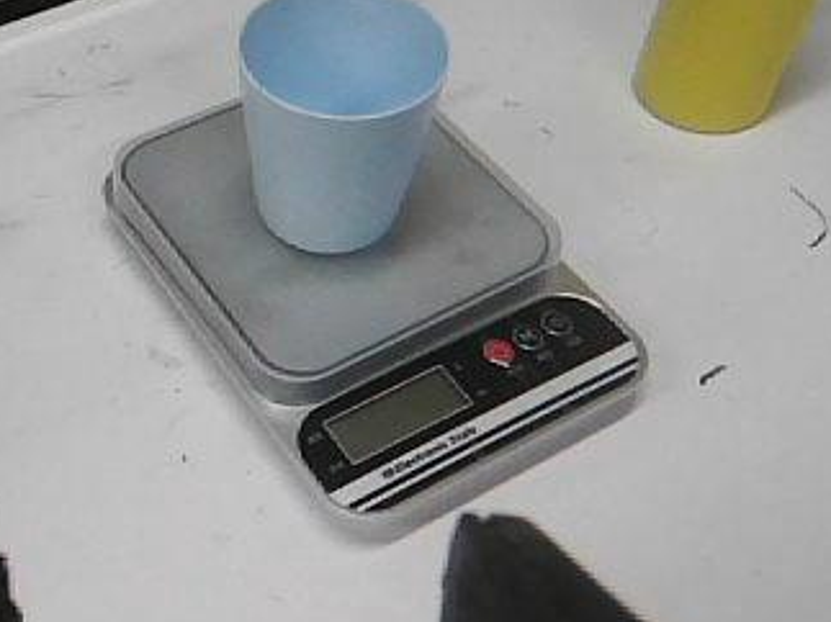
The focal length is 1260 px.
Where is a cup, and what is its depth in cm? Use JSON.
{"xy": [340, 57], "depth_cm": 48.3}
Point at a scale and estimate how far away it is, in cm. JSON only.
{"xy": [415, 366], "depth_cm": 47.6}
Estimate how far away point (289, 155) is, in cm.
44.8
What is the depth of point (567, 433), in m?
0.47
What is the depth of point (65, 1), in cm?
66.1
